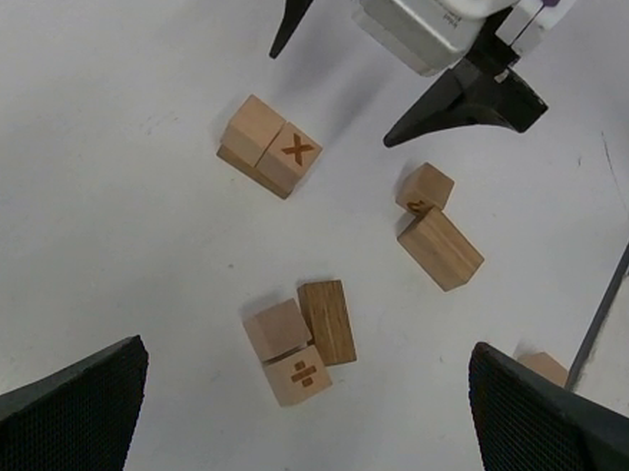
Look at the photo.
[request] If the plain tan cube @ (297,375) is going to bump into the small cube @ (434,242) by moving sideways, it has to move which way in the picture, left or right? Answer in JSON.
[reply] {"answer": "right"}
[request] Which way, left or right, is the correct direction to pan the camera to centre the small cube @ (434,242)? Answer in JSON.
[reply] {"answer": "right"}
